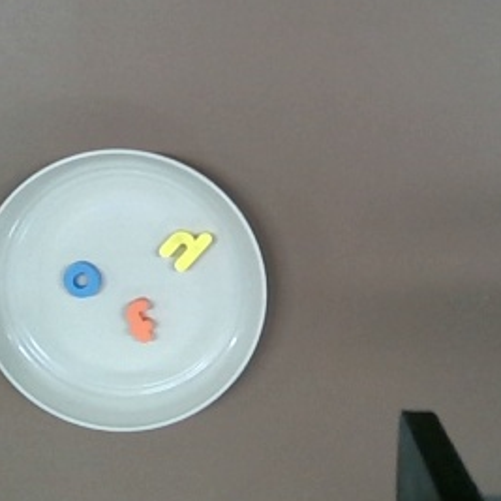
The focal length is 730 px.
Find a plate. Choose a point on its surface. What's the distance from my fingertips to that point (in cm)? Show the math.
Where the fingertips would meet: pixel (193, 426), depth ≈ 16.4 cm
Plate: pixel (121, 271), depth ≈ 51.0 cm
Forward = object depth - fingertip depth = 51.0 - 16.4 = 34.6 cm
Right of the fingertips ≈ -7.4 cm
Down from the fingertips ≈ 1.7 cm
Distance = √(forward² + right² + down²) = √(34.6² + (-7.4)² + 1.7²) = 35.4 cm
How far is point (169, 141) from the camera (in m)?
0.502
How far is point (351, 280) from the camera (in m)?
0.514
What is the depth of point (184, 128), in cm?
50.0
